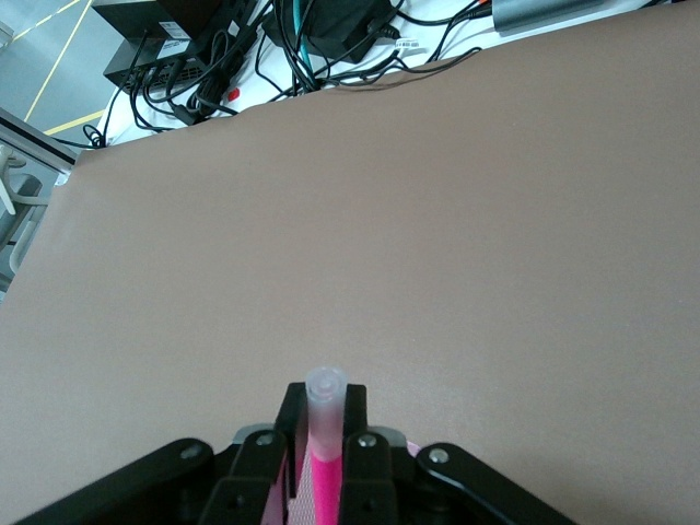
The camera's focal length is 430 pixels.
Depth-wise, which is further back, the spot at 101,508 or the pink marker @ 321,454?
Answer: the pink marker @ 321,454
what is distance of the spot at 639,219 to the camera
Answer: around 11.4 in
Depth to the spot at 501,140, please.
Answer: around 14.3 in
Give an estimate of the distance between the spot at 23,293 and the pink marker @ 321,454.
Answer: around 28.1 in
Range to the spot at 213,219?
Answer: around 20.0 in
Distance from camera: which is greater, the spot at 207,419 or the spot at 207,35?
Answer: the spot at 207,35
